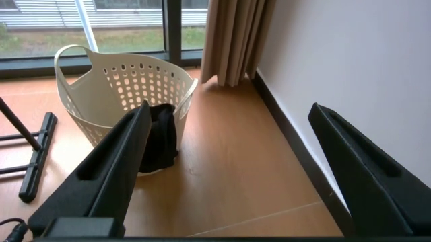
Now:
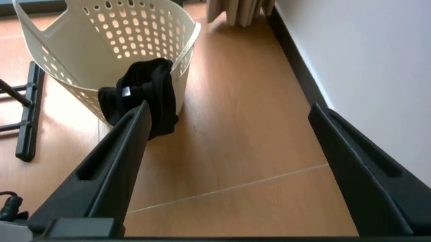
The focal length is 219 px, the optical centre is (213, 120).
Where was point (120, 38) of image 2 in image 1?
[129, 93]
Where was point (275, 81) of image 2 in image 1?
[262, 131]
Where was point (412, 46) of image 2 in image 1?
[362, 95]
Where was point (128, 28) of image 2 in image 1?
[136, 85]
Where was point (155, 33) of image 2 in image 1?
[159, 89]
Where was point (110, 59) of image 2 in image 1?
[118, 110]
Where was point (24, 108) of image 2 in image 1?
[34, 152]
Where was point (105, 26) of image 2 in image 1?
[118, 83]
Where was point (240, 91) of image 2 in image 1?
[230, 139]
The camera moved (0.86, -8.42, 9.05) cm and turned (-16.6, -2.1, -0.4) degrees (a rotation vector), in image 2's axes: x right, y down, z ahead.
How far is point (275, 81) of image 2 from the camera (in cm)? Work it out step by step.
Match in image 1: (262, 131)
Lens distortion: small
With the camera's turn undone = (262, 131) rotated by (16.6, 2.1, 0.4) degrees = (272, 67)
Parallax in y = 67 − 81 = -14 px
Pixels from centre = 67 − 120 = -53 px
Depth = (focal length × move down − pixels from centre × move ahead) ÷ parallax = (219 × (-8.42) − (-53) × 9.05) ÷ (-14) = (-1843.98 − (-479.65)) ÷ (-14) = -1364.33 ÷ (-14) = 97.5 cm
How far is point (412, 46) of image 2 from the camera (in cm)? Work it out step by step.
Match in image 1: (362, 95)
Lens distortion: too large to triangulate
Estimated depth ≈ 54.6 cm
